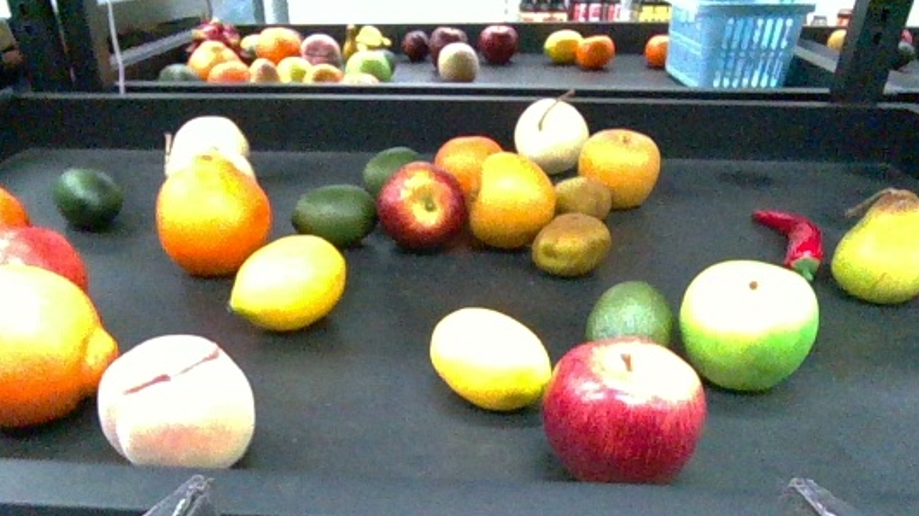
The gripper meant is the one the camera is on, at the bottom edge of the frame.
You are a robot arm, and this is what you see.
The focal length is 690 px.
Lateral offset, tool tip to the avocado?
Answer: Right by 12.3cm.
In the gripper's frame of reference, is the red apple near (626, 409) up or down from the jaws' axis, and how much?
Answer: Down by 11.9cm.
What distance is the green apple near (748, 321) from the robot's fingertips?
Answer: Approx. 37.7cm.
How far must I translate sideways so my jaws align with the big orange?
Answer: Left by 24.1cm.
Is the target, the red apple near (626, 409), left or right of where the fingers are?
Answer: Right.
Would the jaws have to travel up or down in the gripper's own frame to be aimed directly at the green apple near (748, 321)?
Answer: Down.
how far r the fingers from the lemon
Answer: Approx. 31.4cm.
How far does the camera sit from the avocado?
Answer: Approx. 46.7cm.
